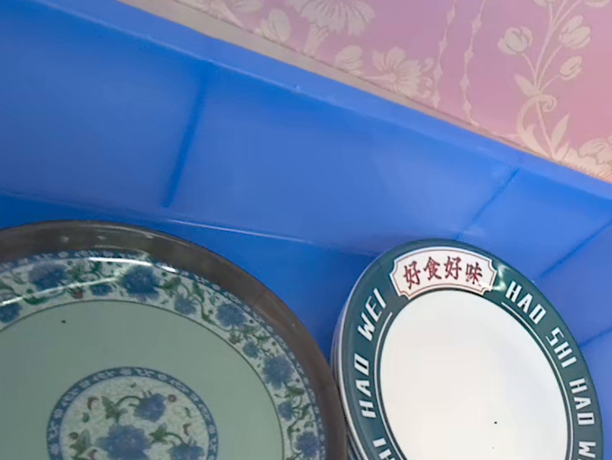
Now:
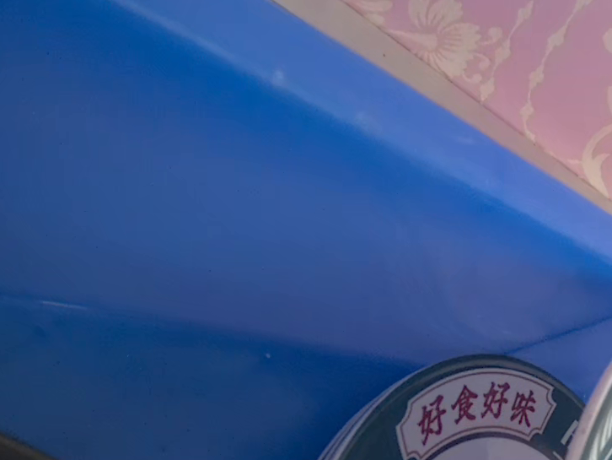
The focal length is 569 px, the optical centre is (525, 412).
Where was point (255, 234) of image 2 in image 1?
[301, 166]
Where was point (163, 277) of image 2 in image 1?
[266, 201]
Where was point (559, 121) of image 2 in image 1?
[490, 109]
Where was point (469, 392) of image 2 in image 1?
[433, 261]
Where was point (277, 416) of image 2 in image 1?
[329, 284]
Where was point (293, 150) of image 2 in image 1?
[308, 118]
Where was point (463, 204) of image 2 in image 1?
[381, 130]
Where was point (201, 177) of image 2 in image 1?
[277, 139]
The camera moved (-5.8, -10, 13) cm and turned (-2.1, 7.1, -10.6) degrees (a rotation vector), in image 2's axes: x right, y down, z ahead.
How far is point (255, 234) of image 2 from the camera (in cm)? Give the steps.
Same point in image 1: (301, 166)
Lens distortion: small, but non-square pixels can throw off triangulation
Depth ≈ 10.9 cm
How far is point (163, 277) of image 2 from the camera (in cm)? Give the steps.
Same point in image 1: (266, 201)
Lens distortion: small, but non-square pixels can throw off triangulation
Depth ≈ 12.0 cm
